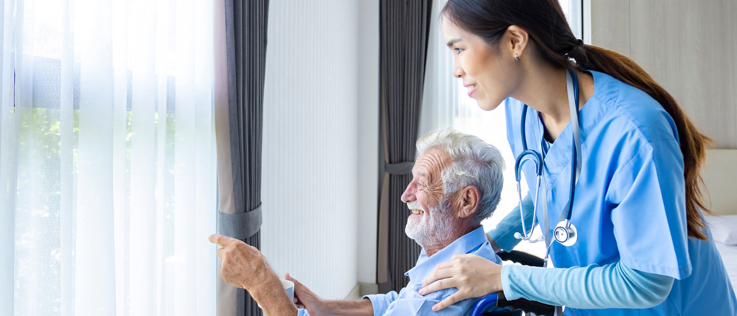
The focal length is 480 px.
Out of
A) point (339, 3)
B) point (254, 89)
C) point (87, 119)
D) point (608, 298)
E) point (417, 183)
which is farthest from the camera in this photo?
point (339, 3)

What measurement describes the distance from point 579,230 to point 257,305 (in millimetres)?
1201

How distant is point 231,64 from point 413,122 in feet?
6.54

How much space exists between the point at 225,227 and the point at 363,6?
233 cm

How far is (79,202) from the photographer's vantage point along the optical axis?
3.75 feet

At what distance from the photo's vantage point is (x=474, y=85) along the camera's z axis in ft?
3.69

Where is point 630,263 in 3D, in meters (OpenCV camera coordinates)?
(0.51, 0.20, 0.93)

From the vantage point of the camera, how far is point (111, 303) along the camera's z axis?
3.99 feet

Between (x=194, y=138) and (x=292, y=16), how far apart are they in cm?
100

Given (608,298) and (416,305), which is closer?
(608,298)

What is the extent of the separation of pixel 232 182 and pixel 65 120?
0.62 meters

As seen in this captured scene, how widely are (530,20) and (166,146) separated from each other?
1.07 metres

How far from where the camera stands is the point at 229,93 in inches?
63.1

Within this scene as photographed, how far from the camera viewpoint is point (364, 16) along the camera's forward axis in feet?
11.5

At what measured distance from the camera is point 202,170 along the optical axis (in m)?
1.61

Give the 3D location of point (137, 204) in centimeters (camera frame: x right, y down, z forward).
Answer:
(-64, 13, 133)

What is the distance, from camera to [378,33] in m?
3.48

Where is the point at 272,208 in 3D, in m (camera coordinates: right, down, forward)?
(-0.42, 0.22, 2.12)

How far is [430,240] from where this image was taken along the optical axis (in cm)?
138

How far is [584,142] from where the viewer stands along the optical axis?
3.55 ft

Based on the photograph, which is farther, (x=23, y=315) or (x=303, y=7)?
(x=303, y=7)

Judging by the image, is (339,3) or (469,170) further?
(339,3)

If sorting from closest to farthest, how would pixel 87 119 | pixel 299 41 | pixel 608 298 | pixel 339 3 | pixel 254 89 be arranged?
pixel 608 298, pixel 87 119, pixel 254 89, pixel 299 41, pixel 339 3
